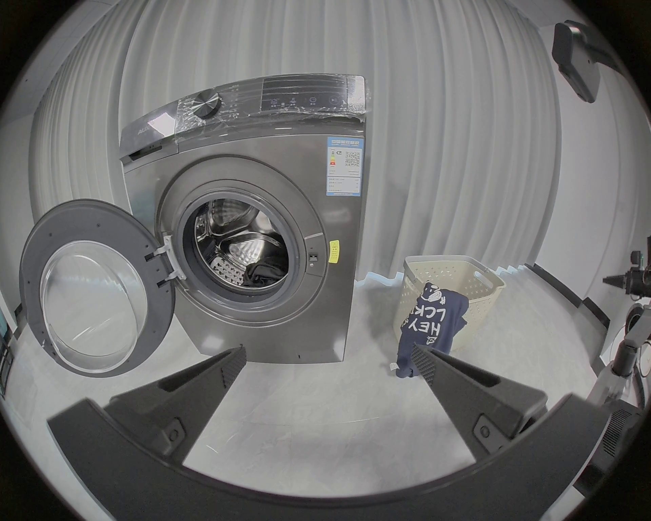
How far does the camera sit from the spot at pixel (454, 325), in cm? 42.3
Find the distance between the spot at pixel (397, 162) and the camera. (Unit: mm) 807
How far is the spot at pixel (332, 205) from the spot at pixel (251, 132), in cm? 20.7
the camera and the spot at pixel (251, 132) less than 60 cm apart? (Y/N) Y
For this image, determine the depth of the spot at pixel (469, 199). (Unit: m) 0.886
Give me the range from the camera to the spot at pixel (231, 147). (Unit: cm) 27.0
